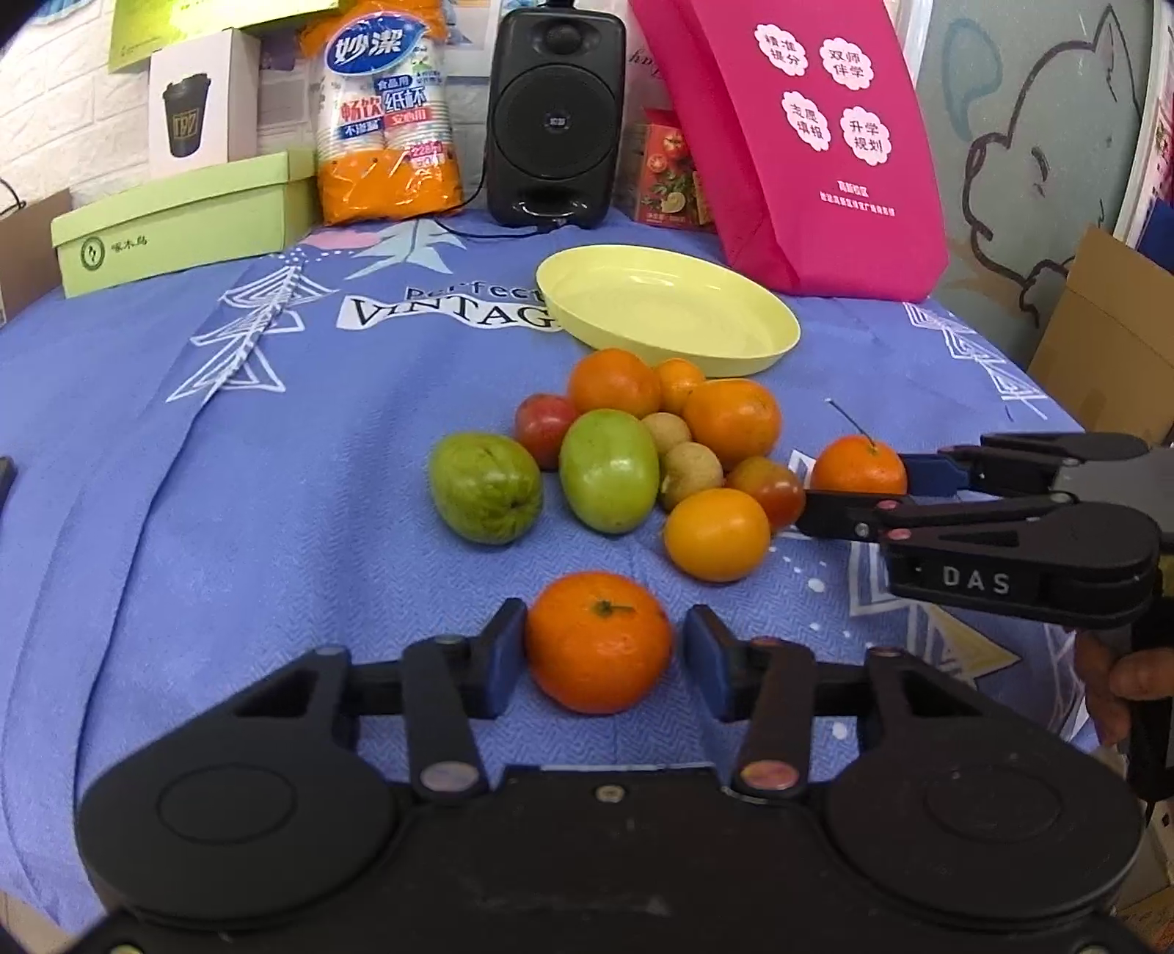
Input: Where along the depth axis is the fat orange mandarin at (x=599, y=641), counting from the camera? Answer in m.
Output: 0.127 m or so.
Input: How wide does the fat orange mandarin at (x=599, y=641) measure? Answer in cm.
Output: Somewhere near 3.8 cm.
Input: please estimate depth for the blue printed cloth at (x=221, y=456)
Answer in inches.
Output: 7.9 in, roughly.
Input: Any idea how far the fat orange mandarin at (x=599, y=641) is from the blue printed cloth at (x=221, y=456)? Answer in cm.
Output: Looks like 19.2 cm.
